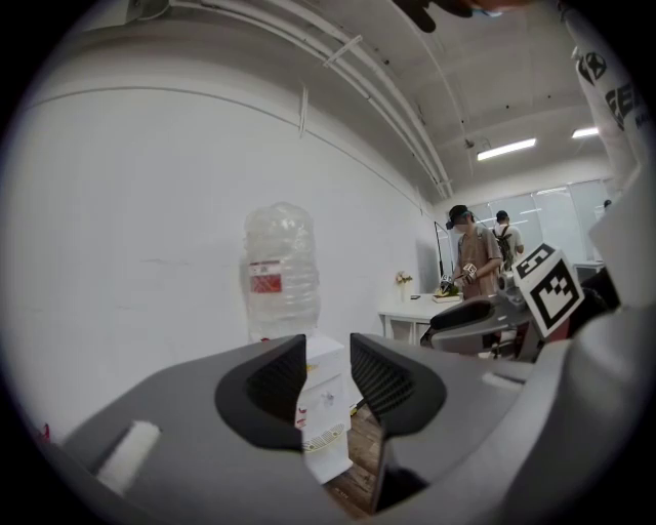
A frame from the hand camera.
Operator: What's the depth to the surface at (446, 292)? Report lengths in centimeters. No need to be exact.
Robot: 120
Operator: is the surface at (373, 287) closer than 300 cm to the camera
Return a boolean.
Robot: true
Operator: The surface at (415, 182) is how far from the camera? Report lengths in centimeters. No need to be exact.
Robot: 273
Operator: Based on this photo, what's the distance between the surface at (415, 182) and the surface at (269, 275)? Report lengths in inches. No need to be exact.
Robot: 134
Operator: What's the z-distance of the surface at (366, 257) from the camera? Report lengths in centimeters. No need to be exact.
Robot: 119
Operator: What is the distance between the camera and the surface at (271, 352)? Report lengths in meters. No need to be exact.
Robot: 0.08
